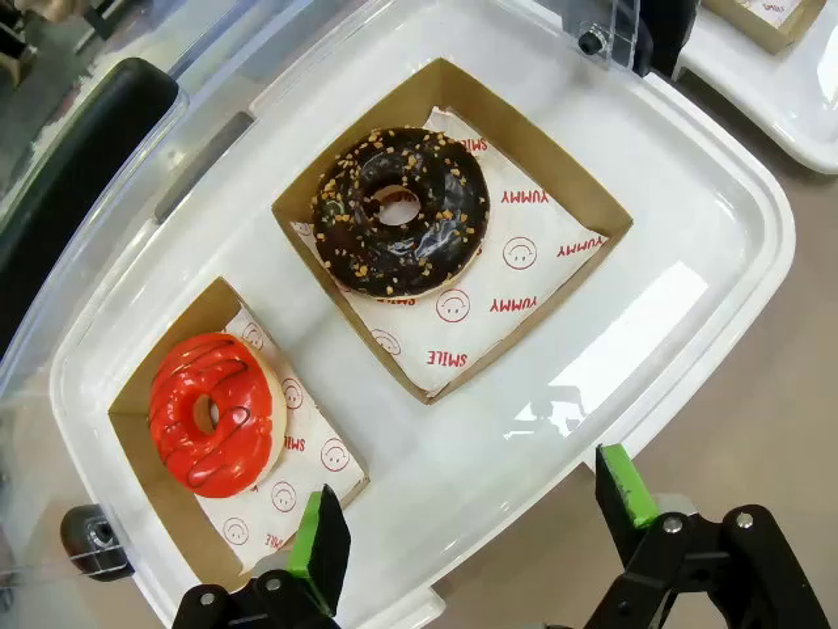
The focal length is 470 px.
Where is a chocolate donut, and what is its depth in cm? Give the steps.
Position in the image: (382, 261)
Edges: (315, 221), (488, 203)
Size in pixels = √((488 - 315)² + (221 - 203)²) = 174 px
Actual size ≈ 8.7 cm
Depth = focal length · actual size / size in pixels = 470 · 8.7 / 174 = 23.5 cm
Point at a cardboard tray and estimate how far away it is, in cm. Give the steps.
Position in the image: (440, 84)
Edges: (344, 313), (545, 135)
Size in pixels = √((545 - 344)² + (313 - 135)²) = 268 px
Actual size ≈ 13.7 cm
Depth = focal length · actual size / size in pixels = 470 · 13.7 / 268 = 24.0 cm
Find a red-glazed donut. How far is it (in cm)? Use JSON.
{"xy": [214, 366], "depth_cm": 23.9}
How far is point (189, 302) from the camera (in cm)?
28.6
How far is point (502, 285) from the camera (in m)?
0.239
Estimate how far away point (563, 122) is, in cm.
24.0
